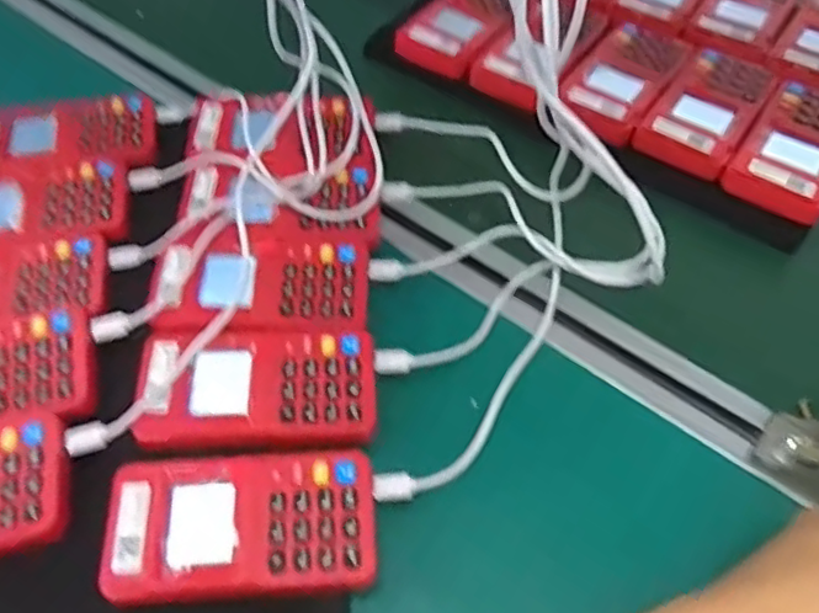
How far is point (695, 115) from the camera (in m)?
0.481
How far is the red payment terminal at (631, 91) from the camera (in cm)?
51.4
